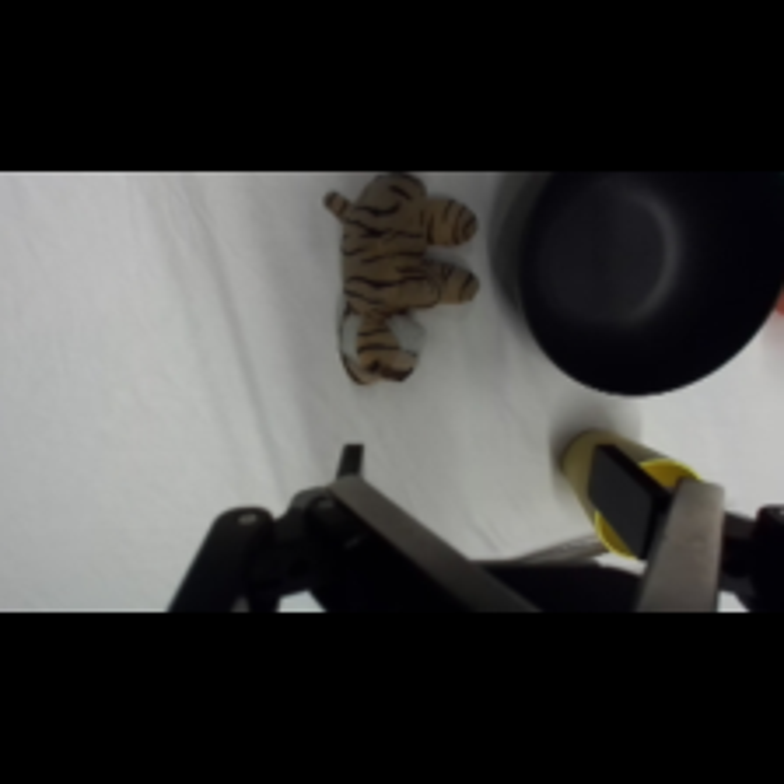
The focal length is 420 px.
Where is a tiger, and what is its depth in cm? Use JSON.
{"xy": [400, 271], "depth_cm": 26.0}
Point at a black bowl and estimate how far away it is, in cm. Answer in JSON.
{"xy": [638, 281], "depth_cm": 32.7}
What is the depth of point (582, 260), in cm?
32.1
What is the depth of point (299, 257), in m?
0.314
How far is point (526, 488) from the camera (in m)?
0.377
